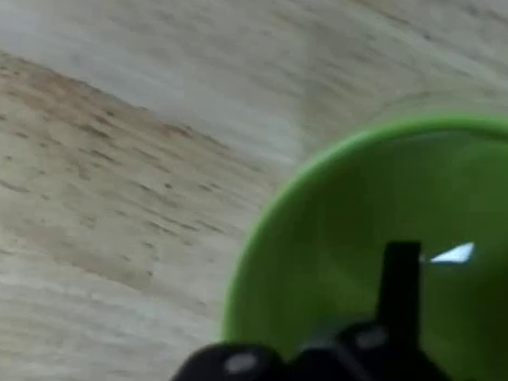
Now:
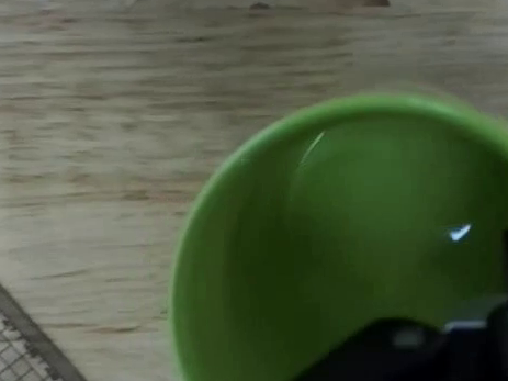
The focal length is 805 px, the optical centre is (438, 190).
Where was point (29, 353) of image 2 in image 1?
out of view
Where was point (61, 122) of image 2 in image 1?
out of view
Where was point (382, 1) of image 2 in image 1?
out of view
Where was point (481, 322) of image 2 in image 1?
on the gripper
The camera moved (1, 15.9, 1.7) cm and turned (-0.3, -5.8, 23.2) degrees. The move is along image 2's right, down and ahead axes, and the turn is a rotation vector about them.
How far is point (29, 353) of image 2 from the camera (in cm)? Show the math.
Match in image 1: out of view, so can't triangulate
Estimated depth ≈ 25.5 cm
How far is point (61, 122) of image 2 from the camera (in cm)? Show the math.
Match in image 1: out of view, so can't triangulate
Estimated depth ≈ 24.2 cm
